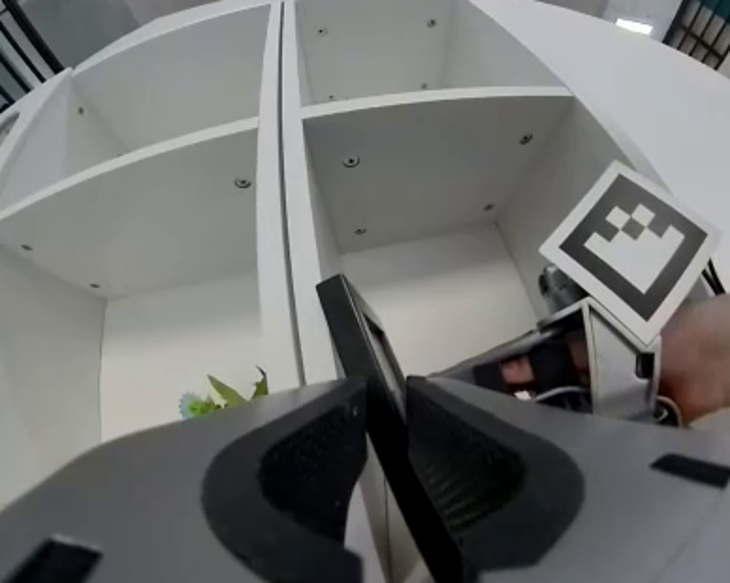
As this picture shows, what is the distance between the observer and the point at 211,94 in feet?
1.289

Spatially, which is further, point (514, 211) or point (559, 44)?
point (559, 44)

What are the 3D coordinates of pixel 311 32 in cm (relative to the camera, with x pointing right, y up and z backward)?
(-8.9, 38.9, -32.0)

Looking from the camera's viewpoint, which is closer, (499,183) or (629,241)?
(629,241)

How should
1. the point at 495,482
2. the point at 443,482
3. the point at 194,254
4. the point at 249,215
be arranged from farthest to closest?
the point at 194,254 > the point at 249,215 > the point at 443,482 > the point at 495,482

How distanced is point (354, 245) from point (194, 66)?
403 mm

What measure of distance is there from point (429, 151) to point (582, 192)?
16.1 cm

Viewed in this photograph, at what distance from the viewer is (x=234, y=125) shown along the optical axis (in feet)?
0.614

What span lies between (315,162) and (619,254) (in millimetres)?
224

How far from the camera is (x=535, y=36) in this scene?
0.590m

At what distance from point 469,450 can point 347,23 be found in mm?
514

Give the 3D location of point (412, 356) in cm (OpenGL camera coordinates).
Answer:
(6.1, -8.5, -36.3)

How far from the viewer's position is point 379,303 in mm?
386

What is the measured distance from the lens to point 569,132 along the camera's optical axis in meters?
0.212

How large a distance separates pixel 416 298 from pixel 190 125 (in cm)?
51.9

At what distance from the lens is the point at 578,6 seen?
2113 mm

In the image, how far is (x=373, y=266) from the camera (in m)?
0.402

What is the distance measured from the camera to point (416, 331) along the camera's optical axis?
1.218 ft

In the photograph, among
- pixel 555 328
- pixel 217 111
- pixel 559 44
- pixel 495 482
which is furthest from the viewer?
pixel 559 44

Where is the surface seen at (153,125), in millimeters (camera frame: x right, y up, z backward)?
(-410, 297, -411)

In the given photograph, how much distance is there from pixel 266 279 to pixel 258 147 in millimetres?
101

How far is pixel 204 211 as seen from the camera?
0.852 feet

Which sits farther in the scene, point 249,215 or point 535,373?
point 249,215
